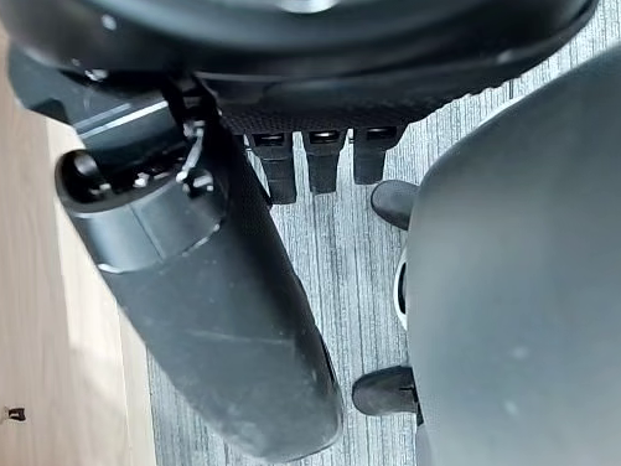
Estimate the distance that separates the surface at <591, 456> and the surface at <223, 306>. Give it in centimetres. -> It comes to 9.1 cm.
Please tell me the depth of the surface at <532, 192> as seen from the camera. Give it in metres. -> Its depth is about 0.102 m.
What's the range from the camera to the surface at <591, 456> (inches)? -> It's roughly 3.6 in from the lens.
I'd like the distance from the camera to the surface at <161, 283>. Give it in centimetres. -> 6.5 cm or so.
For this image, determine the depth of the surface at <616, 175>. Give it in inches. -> Maybe 3.5 in.
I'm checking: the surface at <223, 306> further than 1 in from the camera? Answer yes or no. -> Yes.
